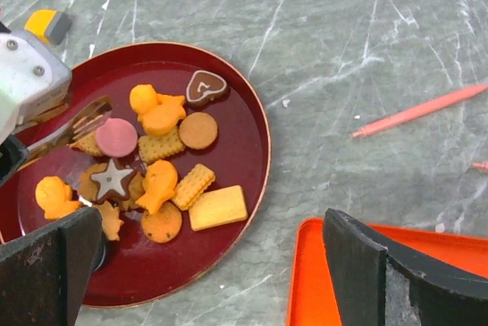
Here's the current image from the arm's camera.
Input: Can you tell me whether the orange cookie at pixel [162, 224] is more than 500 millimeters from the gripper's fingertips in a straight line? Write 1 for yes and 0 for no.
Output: 0
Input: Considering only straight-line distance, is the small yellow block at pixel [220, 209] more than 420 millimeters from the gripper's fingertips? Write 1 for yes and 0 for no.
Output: 0
